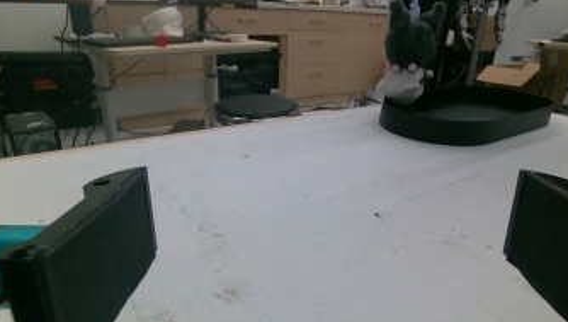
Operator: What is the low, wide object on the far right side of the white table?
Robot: It is a black tray with rounded ends.
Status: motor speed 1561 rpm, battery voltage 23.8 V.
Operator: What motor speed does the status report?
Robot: 1561 rpm
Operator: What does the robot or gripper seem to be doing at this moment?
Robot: The open gripper is held over a white table without grasping anything, so no specific task is clear yet.
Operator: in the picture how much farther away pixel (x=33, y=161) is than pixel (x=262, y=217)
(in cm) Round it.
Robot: 9 centimetres
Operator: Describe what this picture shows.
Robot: Two black gripper fingers are spread apart above a smudged white table, with a dark plush toy and a black tray at the far right and a cluttered lab room with wooden cabinets behind.
